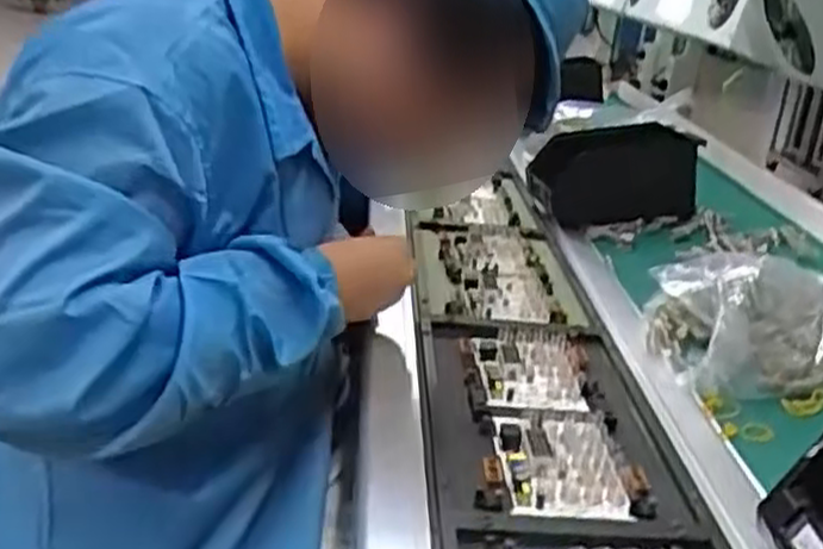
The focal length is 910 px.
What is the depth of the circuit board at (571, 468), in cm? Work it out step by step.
Opposite edges: (492, 418), (633, 519)
Physical span: about 13.4 cm
Apparent span = sqrt((633 - 492)^2 + (519 - 418)^2) = 173 px
Depth = focal length * physical span / apparent span = 910 * 13.4 / 173 = 70.5 cm
